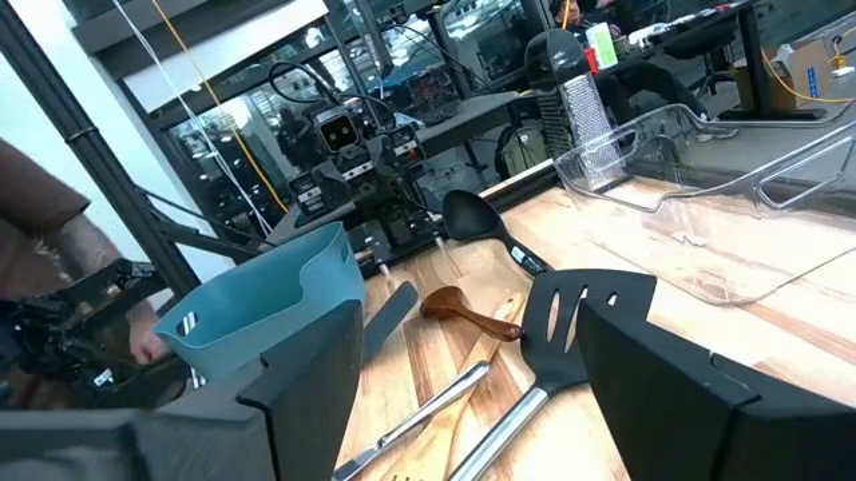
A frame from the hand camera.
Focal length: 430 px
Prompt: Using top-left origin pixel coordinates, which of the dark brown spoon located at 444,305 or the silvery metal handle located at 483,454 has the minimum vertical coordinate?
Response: The dark brown spoon

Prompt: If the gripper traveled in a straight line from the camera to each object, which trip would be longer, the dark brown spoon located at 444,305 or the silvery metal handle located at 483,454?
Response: The dark brown spoon

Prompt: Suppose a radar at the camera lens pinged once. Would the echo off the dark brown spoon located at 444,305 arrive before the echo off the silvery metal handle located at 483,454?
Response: No

